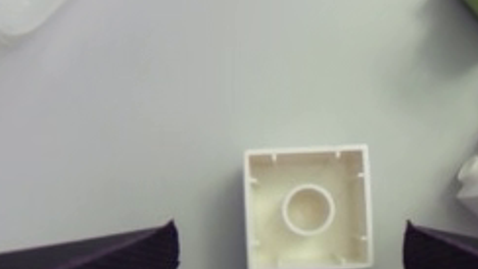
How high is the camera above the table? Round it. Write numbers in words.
Thirteen centimetres.
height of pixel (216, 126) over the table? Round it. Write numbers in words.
Zero centimetres.
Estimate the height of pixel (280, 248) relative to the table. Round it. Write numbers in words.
Two centimetres.
